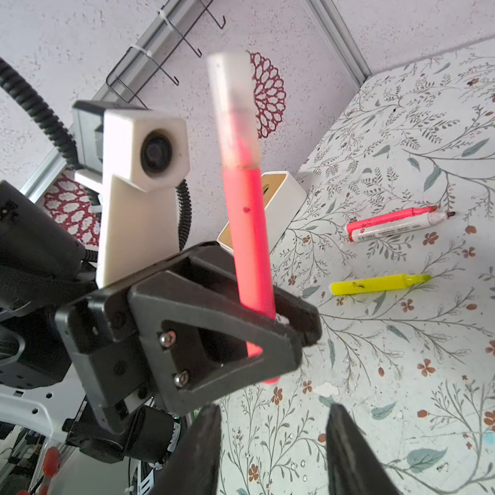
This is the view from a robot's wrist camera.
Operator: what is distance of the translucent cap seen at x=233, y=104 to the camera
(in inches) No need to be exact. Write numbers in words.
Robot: Four inches.
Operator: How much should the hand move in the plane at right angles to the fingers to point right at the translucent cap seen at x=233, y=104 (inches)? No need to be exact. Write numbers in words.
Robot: Left by zero inches, up by three inches.
